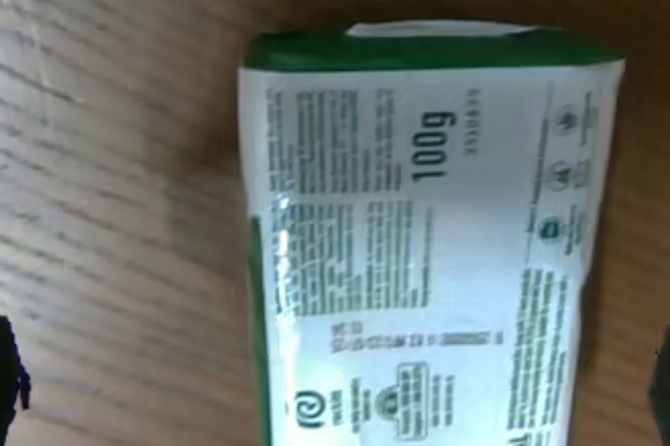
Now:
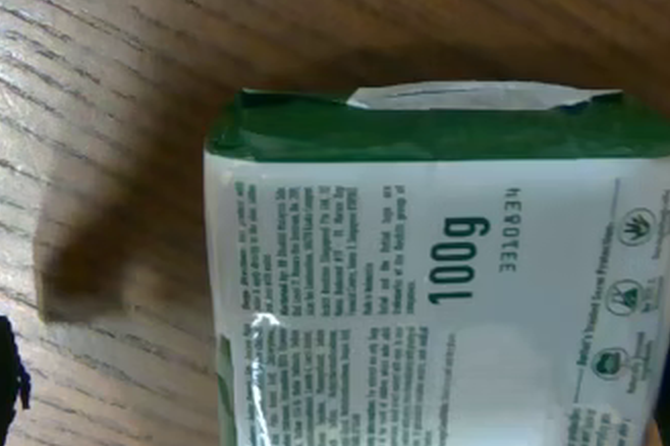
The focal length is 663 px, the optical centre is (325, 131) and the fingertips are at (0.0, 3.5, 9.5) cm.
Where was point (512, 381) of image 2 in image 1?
[477, 246]
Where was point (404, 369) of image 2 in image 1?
[394, 237]
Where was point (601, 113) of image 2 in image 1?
[540, 38]
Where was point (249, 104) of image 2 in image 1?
[271, 37]
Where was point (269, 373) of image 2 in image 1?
[291, 242]
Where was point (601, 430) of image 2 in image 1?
[547, 286]
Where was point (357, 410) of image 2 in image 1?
[358, 272]
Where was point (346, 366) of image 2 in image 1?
[349, 235]
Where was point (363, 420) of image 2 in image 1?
[363, 280]
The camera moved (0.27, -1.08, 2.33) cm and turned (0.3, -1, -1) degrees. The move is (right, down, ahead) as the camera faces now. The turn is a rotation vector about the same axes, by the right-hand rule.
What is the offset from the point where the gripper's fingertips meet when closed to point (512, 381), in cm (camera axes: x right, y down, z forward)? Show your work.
Match in image 1: (477, 246)
Lens distortion: small
With the camera's turn undone = (477, 246) rotated by (-0.3, 1, 1) degrees = (487, 253)
Disparity in y = 253 − 381 = -128 px
Pixels from centre = 253 − 131 = 122 px
Depth = (focal length × move down − pixels from centre × move ahead) ÷ disparity = (663 × (-1.08) − 122 × 2.33) ÷ (-128) = (-716.04 − 284.26) ÷ (-128) = -1000.3 ÷ (-128) = 7.8 cm
Right of the camera = (x − centre x) × depth ÷ focal length = (512 − 325) × 7.8 ÷ 663 = 2.2 cm
Down from the camera = (y − centre y) × depth ÷ focal length = (381 − 131) × 7.8 ÷ 663 = 2.9 cm
From the fingertips = (right, down, depth) − fingertips = (2.2, 2.9, 7.8) − (0.0, 3.5, 9.5) = (2.2, -0.6, -1.7) cm
Would the fingertips close on that exact spot? maybe
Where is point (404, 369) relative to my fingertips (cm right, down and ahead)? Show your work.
Match in image 1: (394, 237)
Lens distortion: small
With the camera's turn undone = (394, 237) rotated by (-0.3, 1, 1) degrees = (404, 242)
Disparity in y = 242 − 369 = -127 px
Pixels from centre = 242 − 131 = 111 px
Depth = (focal length × move down − pixels from centre × move ahead) ÷ disparity = (663 × (-1.08) − 111 × 2.33) ÷ (-127) = (-716.04 − 258.63) ÷ (-127) = -974.67 ÷ (-127) = 7.7 cm
Right of the camera = (x − centre x) × depth ÷ focal length = (404 − 325) × 7.7 ÷ 663 = 0.9 cm
Down from the camera = (y − centre y) × depth ÷ focal length = (369 − 131) × 7.7 ÷ 663 = 2.8 cm
From the fingertips = (right, down, depth) − fingertips = (0.9, 2.8, 7.7) − (0.0, 3.5, 9.5) = (0.9, -0.7, -1.8) cm
Would the fingertips close on that exact spot? maybe
